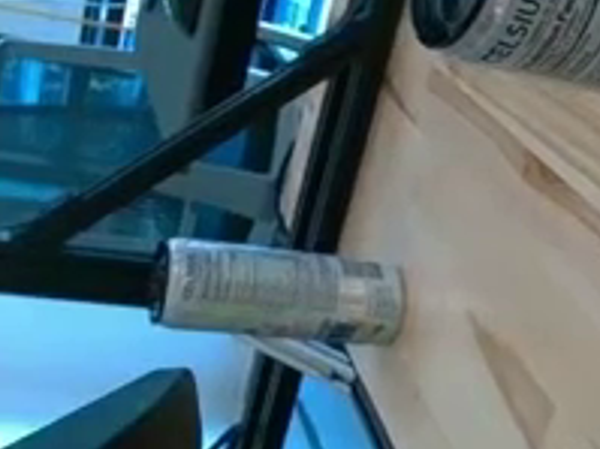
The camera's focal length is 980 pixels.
Given the spot at (52, 272) and the spot at (486, 185), return the one farther from the camera.
[A] the spot at (52, 272)
[B] the spot at (486, 185)
-> [A]
Can you tell me whether the spot at (339, 381) or the spot at (574, 360) is closer to the camera?
[A] the spot at (339, 381)
[B] the spot at (574, 360)
-> [B]
What is the distance between the camera and the spot at (122, 97)?
[A] 407.2 cm
[B] 278.9 cm
-> [B]
Can you tell me which is farther away, the spot at (405, 269) or the spot at (70, 97)?
[A] the spot at (70, 97)
[B] the spot at (405, 269)
-> [A]
If I drew a straight line from the spot at (70, 97) to the spot at (122, 97), how long would it be?
[A] 25.6 cm
[B] 13.0 cm
-> [B]
how far the spot at (405, 269) from the spot at (52, 272)
[A] 29.1 cm
[B] 58.1 cm
-> [A]
Based on this photo, what's the distance between the spot at (574, 360) and the spot at (339, 381)?
[A] 18.8 cm
[B] 6.5 cm
[C] 32.0 cm
[D] 11.0 cm
-> [C]
